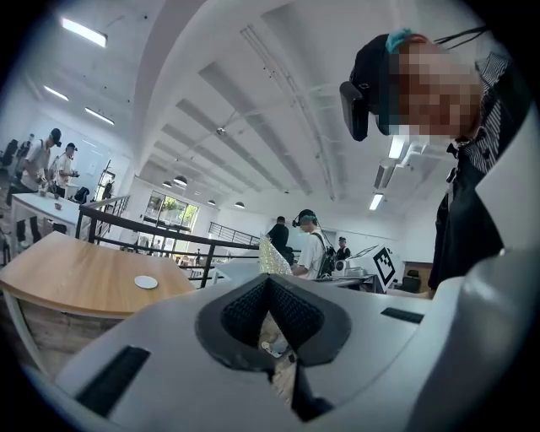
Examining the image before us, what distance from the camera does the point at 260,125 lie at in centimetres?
252.0

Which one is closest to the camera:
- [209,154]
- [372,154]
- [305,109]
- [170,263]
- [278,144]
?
[170,263]

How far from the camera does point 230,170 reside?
17.133 ft

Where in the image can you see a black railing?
[127,223]

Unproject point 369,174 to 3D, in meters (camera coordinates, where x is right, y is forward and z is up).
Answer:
(2.752, 2.888, 1.057)

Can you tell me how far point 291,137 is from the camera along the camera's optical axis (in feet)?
8.738

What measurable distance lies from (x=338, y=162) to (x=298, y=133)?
51.94 inches

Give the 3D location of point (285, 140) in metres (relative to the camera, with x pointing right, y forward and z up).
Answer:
(0.410, 2.844, 1.761)

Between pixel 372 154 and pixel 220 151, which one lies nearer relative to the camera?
pixel 372 154

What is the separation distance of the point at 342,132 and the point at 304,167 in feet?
5.836

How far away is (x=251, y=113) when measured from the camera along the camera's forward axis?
7.148 feet

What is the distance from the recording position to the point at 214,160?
4526 mm

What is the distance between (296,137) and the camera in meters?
2.622

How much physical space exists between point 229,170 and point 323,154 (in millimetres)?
3926

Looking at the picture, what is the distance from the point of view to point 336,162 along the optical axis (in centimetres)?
296.9

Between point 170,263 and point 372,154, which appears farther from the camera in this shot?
point 372,154

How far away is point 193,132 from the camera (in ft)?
10.604

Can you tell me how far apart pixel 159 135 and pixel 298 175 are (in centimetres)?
518.6
